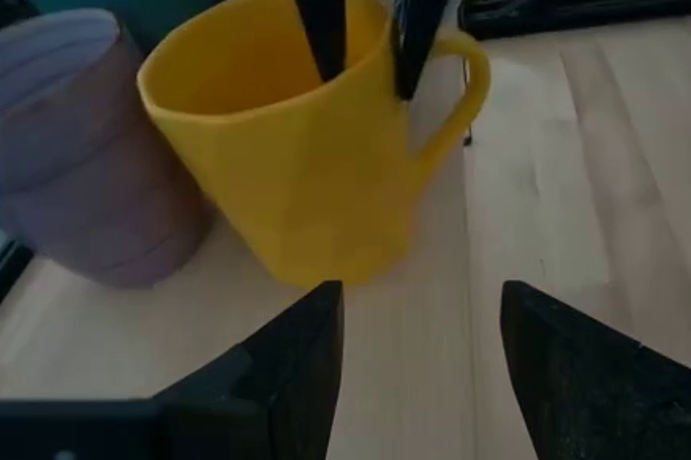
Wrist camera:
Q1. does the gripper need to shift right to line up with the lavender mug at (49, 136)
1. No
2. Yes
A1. 1.

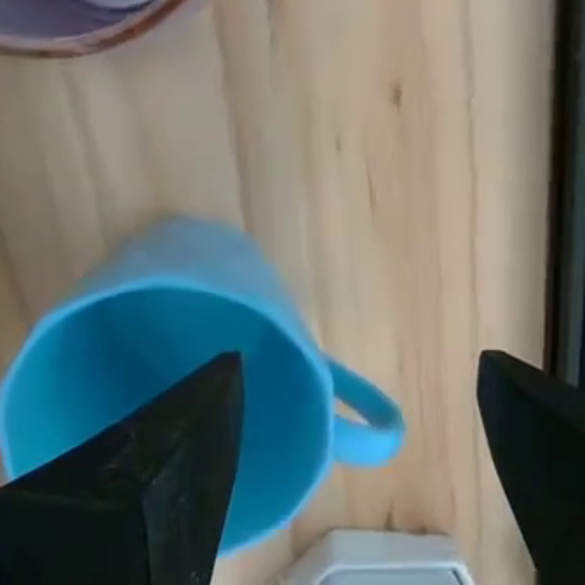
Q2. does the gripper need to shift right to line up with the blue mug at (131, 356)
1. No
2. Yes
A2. 1.

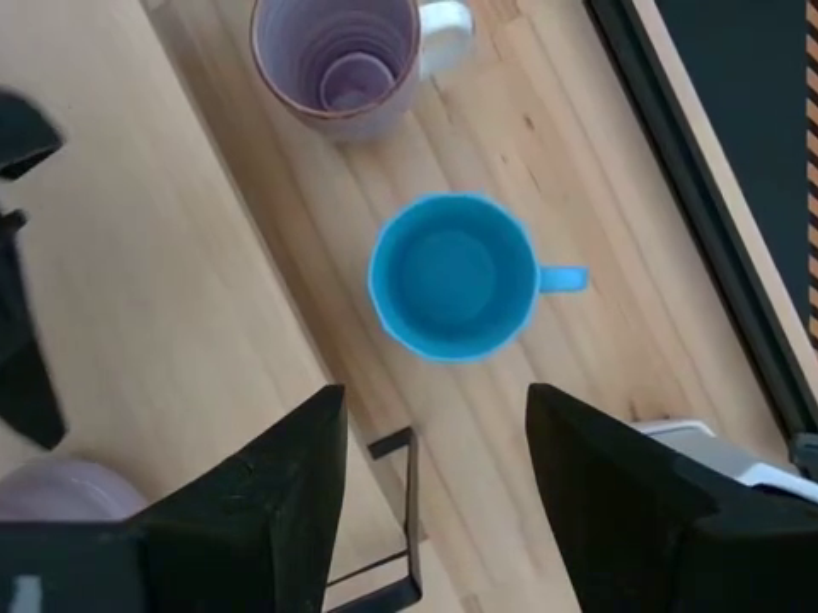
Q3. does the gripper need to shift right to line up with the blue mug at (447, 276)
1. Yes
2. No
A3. 1.

